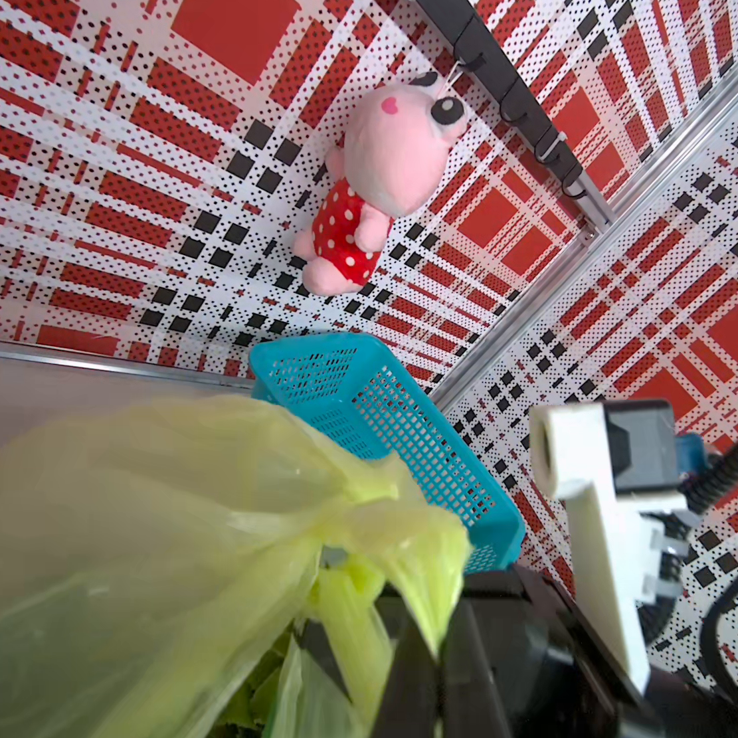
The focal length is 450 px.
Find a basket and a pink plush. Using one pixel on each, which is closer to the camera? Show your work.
Basket: at (337, 376), depth ~ 66.1 cm
Pink plush: at (408, 125), depth ~ 36.1 cm
Comparison: 36.1 < 66.1
Answer: pink plush
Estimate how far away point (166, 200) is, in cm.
41.8
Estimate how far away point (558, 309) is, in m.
0.77
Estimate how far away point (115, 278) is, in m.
0.45
